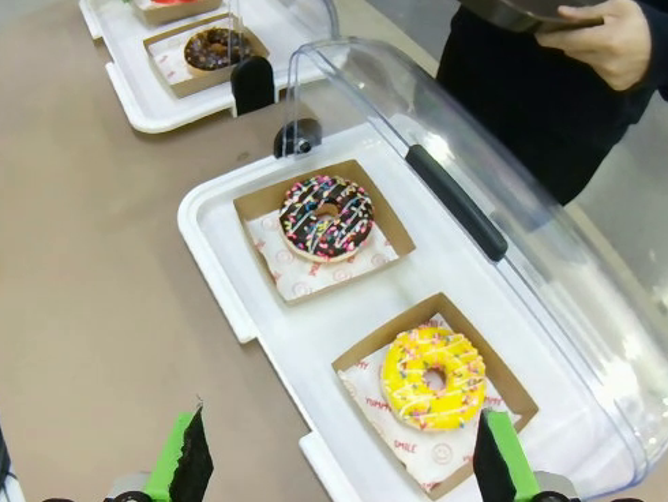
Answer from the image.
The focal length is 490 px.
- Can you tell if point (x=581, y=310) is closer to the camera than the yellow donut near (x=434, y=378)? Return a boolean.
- True
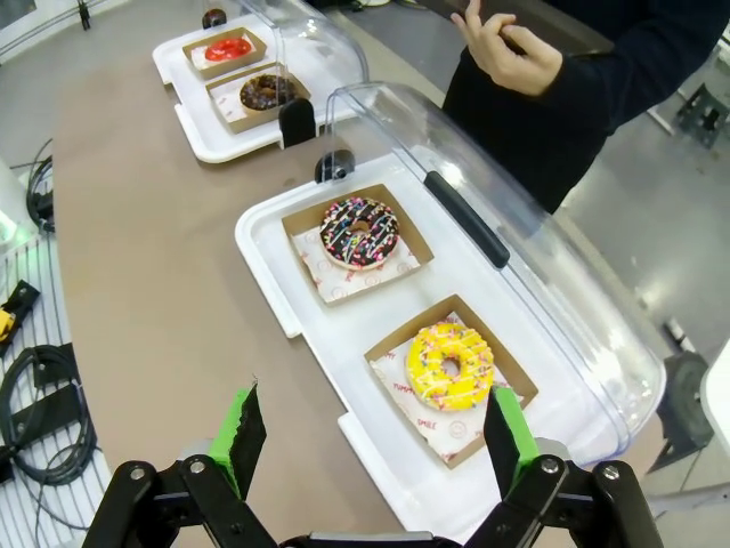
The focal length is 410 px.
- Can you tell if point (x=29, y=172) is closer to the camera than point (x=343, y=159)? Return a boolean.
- False
